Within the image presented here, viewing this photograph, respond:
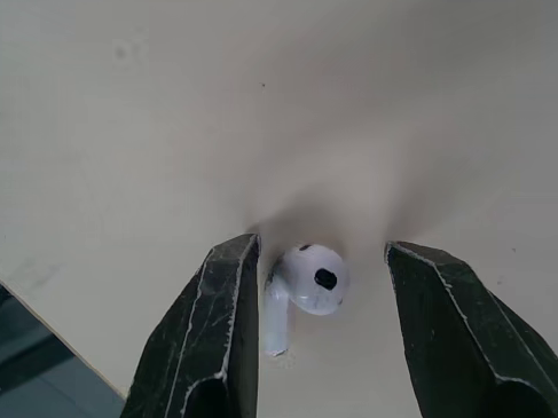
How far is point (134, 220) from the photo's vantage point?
0.356 ft

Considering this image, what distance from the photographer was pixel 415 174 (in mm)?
103

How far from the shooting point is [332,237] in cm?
11.0

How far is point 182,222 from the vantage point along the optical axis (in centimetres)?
10.9

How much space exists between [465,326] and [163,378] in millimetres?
44

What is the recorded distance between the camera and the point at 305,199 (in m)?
0.11

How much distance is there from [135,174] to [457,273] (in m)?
0.07

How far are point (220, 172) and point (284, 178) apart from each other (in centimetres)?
1.5

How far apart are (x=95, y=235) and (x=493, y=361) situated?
9.0 cm

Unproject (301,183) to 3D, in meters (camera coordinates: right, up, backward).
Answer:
(0.006, 0.006, -0.105)

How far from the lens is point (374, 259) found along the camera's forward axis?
0.366 ft

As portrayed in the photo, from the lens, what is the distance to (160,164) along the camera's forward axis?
10.3cm

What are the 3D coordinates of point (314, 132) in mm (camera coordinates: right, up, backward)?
(8, 17, -100)

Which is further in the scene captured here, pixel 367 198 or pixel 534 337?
pixel 367 198

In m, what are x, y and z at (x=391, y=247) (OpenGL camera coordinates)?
(0.023, -0.008, -0.090)

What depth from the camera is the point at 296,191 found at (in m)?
0.10

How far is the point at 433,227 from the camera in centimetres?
10.8

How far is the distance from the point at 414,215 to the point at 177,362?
0.222ft

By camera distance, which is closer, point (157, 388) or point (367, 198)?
point (157, 388)

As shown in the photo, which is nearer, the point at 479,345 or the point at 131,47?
the point at 479,345

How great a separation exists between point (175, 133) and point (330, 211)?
40 millimetres
